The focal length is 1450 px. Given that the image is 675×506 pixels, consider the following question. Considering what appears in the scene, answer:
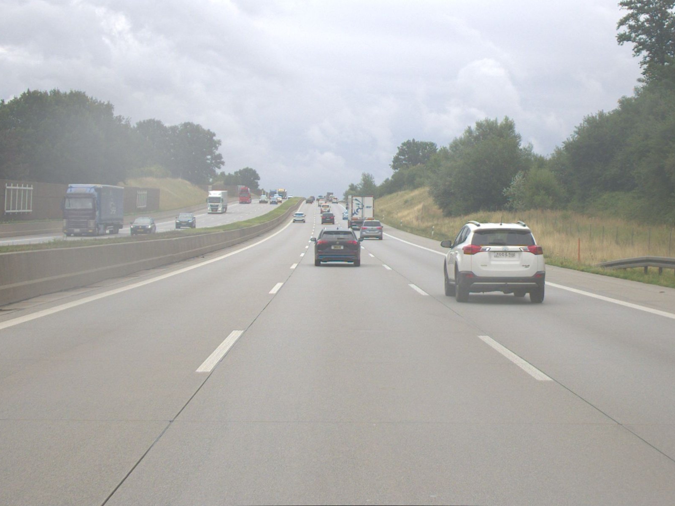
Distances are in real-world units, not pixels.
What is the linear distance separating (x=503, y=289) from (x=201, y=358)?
1224 centimetres

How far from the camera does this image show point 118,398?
12719 millimetres

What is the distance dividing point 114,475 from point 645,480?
327 cm

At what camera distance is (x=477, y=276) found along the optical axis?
2844cm

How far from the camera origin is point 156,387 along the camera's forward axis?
1365cm

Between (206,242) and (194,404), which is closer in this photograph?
(194,404)

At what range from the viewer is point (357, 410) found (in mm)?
12038

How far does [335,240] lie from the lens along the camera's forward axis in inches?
2049

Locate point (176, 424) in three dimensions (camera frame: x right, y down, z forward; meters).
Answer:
(-1.24, 1.32, 11.18)

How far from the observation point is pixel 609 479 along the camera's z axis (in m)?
8.86

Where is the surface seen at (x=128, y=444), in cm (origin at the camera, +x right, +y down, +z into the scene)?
(-146, 133, 1014)

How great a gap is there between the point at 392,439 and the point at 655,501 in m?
2.75

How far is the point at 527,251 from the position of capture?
2751 centimetres

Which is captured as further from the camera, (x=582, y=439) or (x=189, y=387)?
(x=189, y=387)

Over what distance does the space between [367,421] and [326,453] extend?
1.67 meters

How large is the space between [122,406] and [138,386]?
1.48m

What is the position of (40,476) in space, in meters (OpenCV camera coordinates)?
(-1.81, 1.35, 8.84)

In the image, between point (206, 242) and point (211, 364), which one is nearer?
point (211, 364)

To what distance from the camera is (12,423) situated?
11.0 metres

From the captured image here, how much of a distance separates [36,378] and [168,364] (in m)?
1.93

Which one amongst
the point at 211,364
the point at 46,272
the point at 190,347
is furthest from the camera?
the point at 46,272

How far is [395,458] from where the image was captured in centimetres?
961

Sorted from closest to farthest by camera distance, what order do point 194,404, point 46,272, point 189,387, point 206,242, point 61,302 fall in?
point 194,404 → point 189,387 → point 61,302 → point 46,272 → point 206,242
